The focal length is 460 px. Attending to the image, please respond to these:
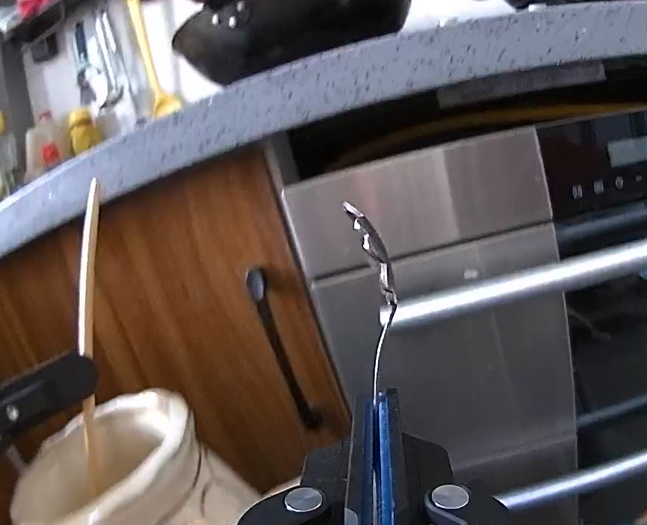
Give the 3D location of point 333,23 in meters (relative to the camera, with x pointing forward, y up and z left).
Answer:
(0.521, 0.299, -0.005)

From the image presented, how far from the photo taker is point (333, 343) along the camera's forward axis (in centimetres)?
37.4

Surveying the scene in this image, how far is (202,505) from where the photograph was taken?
0.13m

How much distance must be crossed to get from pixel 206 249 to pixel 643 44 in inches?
15.00

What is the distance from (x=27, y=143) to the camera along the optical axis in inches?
32.40

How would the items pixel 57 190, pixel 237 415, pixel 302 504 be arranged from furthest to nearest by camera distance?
pixel 237 415
pixel 57 190
pixel 302 504

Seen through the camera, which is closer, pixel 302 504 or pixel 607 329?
pixel 302 504

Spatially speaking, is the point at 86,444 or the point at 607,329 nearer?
the point at 86,444

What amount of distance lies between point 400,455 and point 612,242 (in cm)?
32.6

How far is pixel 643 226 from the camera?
1.033 feet

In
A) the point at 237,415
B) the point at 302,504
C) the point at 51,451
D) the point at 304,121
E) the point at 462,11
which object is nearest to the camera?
the point at 302,504

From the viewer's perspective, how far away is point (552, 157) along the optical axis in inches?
12.40

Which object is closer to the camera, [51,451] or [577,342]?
[51,451]

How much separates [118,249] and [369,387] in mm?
251

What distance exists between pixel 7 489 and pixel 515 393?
0.63m

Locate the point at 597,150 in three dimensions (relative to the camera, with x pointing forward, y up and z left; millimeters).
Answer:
(308, 92, -211)

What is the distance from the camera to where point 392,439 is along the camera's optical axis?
0.09 meters

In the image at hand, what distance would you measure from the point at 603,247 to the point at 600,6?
0.638 feet

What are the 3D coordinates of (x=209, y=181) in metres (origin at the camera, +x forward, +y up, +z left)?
(0.354, 0.065, 0.091)

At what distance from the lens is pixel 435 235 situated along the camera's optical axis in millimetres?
343

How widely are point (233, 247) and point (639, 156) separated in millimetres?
340

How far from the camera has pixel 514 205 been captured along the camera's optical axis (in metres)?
0.33

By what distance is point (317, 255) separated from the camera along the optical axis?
0.36m
